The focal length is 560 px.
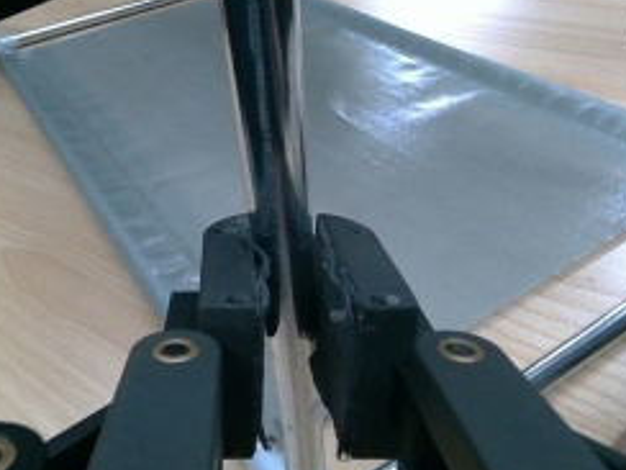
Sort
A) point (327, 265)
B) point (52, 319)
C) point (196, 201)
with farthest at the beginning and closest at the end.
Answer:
point (196, 201) > point (52, 319) > point (327, 265)

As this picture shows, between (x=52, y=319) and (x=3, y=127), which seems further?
(x=3, y=127)

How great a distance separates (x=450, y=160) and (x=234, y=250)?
0.24m

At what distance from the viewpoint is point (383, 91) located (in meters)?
0.37

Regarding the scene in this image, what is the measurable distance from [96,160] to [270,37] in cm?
27.8

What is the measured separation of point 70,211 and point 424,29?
1.004ft

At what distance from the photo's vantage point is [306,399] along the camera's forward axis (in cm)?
9.9

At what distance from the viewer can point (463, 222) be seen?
0.872ft

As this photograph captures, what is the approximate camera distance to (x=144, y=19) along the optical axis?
19.81 inches

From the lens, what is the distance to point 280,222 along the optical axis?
84 mm

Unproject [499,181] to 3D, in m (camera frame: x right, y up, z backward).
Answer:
(0.090, 0.027, -0.289)

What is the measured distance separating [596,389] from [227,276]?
0.540 feet

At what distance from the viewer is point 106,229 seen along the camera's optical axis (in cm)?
27.0

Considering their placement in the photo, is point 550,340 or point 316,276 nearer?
point 316,276

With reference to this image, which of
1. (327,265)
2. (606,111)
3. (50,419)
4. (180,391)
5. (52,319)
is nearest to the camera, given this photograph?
(180,391)

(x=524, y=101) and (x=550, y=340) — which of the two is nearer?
(x=550, y=340)

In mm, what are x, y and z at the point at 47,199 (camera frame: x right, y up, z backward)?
(-147, 20, -292)

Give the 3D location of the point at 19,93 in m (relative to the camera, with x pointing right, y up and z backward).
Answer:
(-0.223, 0.108, -0.397)

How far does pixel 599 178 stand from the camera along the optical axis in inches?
11.35

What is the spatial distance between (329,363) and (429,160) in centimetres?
23.5

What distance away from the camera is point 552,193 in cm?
28.0

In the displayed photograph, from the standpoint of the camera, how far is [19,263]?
0.25 m

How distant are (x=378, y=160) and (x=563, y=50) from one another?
186mm
